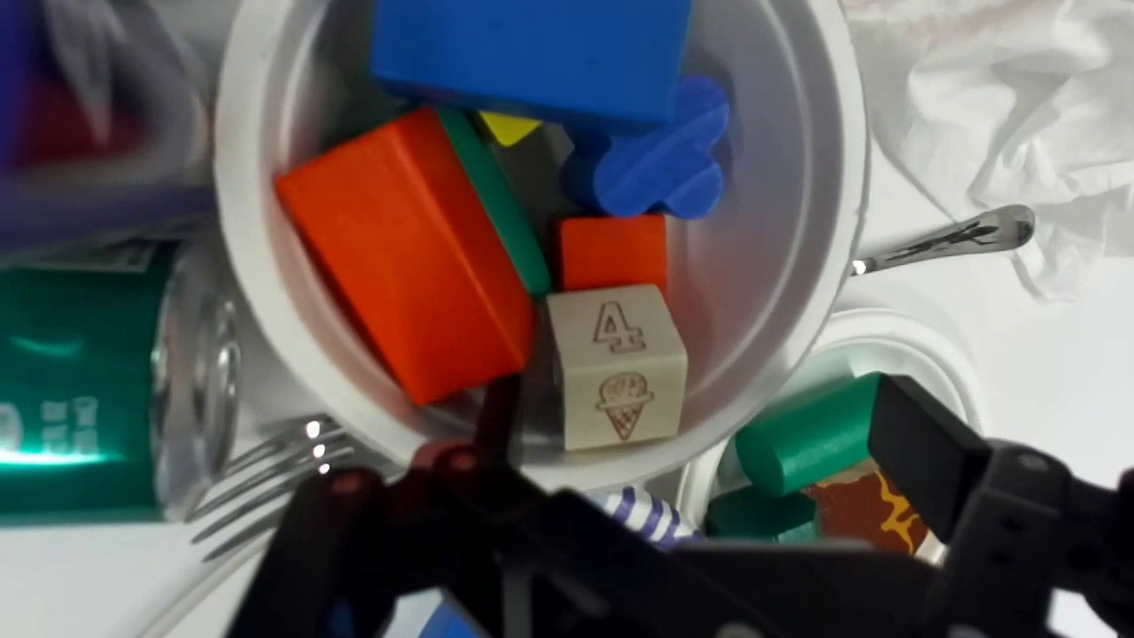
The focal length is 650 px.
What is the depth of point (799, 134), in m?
0.177
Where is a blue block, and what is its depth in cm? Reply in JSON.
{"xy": [531, 53], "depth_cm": 12.4}
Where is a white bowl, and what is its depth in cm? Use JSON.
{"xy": [848, 177], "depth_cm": 17.3}
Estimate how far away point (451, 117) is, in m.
0.152
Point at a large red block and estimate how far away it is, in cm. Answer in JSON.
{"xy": [411, 266], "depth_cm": 13.9}
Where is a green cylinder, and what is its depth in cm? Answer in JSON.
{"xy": [810, 433], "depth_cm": 23.4}
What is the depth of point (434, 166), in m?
0.138
